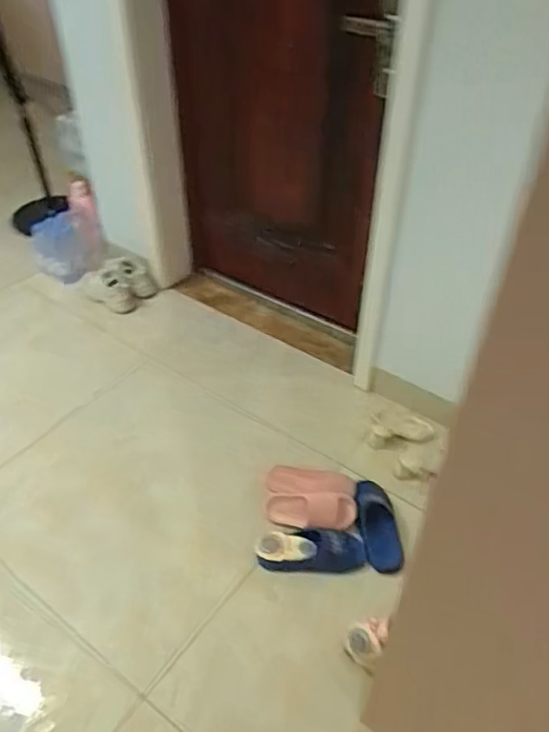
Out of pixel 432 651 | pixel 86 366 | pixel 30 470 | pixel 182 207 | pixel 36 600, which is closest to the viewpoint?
pixel 432 651

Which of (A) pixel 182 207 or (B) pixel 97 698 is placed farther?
(A) pixel 182 207

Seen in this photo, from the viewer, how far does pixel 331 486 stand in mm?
1582

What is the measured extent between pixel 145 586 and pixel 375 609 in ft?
1.84

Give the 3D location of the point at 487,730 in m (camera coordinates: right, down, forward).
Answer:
(0.413, 0.708, 1.134)

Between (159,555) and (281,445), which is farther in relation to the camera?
(281,445)

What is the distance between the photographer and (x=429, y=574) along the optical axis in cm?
126.9

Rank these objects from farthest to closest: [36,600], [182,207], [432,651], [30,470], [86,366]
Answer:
[182,207] → [86,366] → [30,470] → [36,600] → [432,651]

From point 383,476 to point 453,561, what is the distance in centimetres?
41.7

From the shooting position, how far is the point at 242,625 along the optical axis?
1.36 metres

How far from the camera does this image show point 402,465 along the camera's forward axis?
1647 mm

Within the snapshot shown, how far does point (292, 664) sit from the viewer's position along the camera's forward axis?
131.4 cm

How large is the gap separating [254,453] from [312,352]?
1.705ft

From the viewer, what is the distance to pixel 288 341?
6.981 ft

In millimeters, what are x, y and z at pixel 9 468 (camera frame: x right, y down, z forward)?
(-787, 304, 1732)

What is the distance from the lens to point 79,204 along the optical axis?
8.607 ft

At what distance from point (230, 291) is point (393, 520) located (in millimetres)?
1166

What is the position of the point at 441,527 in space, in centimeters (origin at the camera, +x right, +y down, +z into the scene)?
(36.2, 35.0, 126.7)

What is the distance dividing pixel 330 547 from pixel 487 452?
0.52m

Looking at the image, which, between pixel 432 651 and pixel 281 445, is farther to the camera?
pixel 281 445

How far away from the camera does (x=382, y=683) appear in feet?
4.15

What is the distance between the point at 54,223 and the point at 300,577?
1.97 meters

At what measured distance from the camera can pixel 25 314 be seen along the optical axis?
93.86 inches
